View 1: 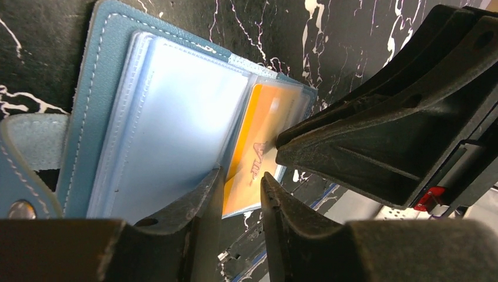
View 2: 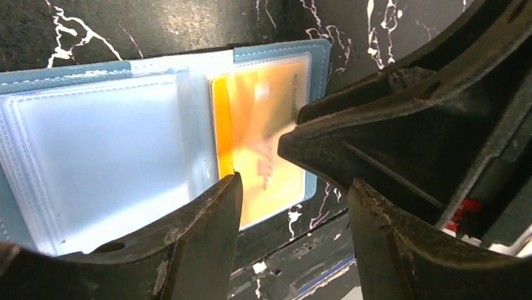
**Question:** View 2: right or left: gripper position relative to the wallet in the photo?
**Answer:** right

